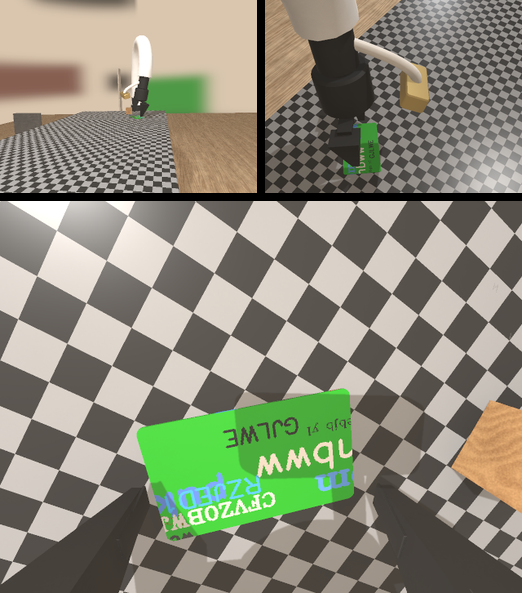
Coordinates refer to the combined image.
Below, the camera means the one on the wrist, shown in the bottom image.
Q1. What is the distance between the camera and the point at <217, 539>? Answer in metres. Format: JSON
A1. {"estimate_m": 0.132}

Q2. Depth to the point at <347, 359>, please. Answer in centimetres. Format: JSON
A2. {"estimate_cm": 11.8}

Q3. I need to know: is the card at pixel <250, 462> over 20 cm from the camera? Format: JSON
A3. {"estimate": false}

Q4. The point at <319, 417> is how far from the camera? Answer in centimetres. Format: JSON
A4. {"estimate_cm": 12.2}

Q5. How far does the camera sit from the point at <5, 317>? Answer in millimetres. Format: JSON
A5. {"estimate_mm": 93}

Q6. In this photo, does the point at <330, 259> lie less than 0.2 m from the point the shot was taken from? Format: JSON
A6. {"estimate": true}

